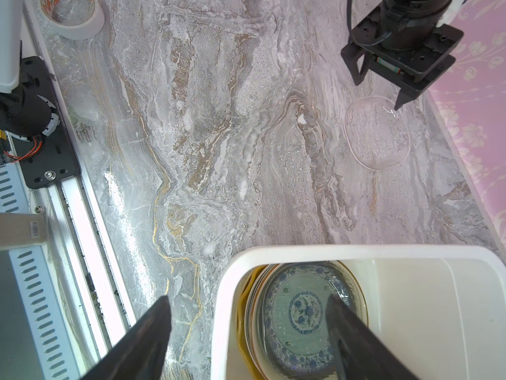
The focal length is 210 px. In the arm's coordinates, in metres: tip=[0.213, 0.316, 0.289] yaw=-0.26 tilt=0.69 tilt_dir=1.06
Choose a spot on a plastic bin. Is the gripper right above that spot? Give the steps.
Plastic bin: pixel (369, 252)
Spot straight below the gripper: (225, 271)
Gap right in the picture: about 0.144 m
Gap up in the picture: about 0.014 m
Picture right, in the arm's axes = (cos(yaw), sin(yaw)) = (cos(-0.26), sin(-0.26)) = (0.966, -0.257)
Picture up, in the arm's axes = (-sin(yaw), cos(yaw)) = (0.257, 0.966)
Move = gap right * picture right + gap up * picture up = 0.144 * (0.966, -0.257) + 0.014 * (0.257, 0.966) = (0.143, -0.023) m
Goal = tip + move = (0.213, 0.316) + (0.143, -0.023) = (0.356, 0.293) m
Length of the move = sqrt(0.143^2 + (-0.023)^2) = 0.145 m
Lined up (within 0.02 m)? 0.145 >= 0.02, so no
